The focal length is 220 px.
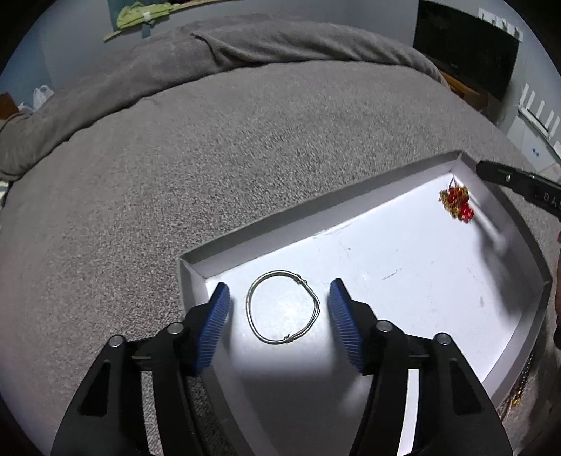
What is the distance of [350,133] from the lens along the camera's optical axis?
23.2 centimetres

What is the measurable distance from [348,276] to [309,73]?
41.8cm

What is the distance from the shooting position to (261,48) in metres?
0.376

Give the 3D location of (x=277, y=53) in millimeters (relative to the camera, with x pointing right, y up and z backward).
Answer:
(-7, 429, -390)

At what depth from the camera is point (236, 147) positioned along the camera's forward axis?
0.223 m

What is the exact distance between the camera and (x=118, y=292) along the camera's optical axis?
0.462 ft

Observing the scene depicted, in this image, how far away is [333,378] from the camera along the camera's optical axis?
0.107 meters

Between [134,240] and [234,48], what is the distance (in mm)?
475

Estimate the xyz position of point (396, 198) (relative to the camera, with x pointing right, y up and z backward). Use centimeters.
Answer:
(10.3, 2.9, -17.2)

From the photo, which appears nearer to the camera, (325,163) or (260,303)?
(260,303)

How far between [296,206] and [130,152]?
27.7 centimetres

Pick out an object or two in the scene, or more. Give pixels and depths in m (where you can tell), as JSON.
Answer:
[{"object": "silver wire bangle", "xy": [283, 308]}, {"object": "grey blanket", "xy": [210, 158], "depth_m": 0.217}, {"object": "shallow white tray", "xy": [386, 267], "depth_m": 0.142}]

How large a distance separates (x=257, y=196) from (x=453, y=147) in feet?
0.952

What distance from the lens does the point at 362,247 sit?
0.152 m

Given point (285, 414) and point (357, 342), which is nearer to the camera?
point (357, 342)

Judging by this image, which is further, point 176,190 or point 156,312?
point 176,190

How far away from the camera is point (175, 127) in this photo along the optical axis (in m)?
0.264

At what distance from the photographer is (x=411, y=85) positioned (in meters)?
0.356
